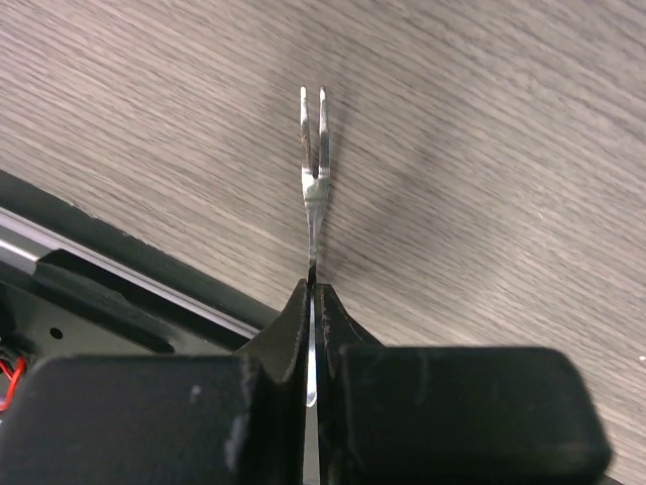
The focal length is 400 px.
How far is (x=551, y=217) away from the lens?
13.4cm

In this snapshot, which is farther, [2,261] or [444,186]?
[2,261]

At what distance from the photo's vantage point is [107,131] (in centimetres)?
14.2

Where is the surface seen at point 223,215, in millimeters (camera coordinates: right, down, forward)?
(-38, -11, 150)

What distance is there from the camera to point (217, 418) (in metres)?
0.032

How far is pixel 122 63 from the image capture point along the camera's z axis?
0.131 meters

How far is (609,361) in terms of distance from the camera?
154mm

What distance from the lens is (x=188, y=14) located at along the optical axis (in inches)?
4.83

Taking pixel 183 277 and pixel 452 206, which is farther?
pixel 183 277

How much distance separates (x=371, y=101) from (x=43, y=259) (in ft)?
0.502

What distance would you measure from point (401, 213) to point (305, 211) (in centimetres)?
3.4

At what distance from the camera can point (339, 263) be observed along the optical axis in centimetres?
15.2

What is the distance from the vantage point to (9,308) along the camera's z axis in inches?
6.92

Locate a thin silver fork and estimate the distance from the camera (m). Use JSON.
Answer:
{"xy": [314, 192], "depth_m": 0.140}

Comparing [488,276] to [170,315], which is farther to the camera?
[170,315]

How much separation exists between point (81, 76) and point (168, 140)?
0.036 metres

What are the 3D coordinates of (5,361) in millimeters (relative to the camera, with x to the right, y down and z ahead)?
(-148, 54, 182)

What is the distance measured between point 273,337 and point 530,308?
10.6 cm
